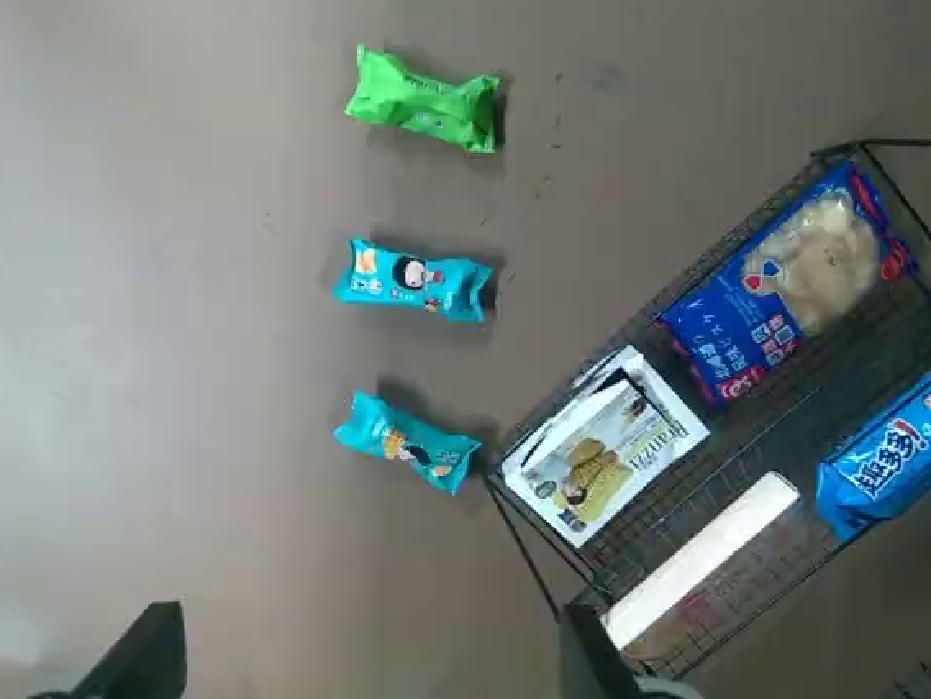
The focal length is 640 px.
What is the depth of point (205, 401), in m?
0.594
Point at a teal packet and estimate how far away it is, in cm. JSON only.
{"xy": [382, 432], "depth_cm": 55.2}
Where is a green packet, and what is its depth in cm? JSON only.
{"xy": [454, 114], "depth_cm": 50.3}
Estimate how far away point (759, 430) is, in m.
0.588
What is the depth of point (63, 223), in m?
0.563
